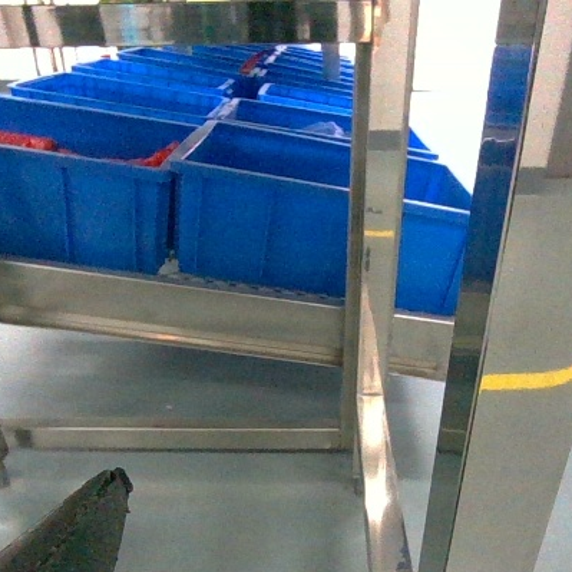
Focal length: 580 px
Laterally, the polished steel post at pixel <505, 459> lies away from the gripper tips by 61 mm to the right.
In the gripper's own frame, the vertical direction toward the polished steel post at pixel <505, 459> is down.
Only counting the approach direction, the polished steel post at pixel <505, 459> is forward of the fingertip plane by 81 mm.
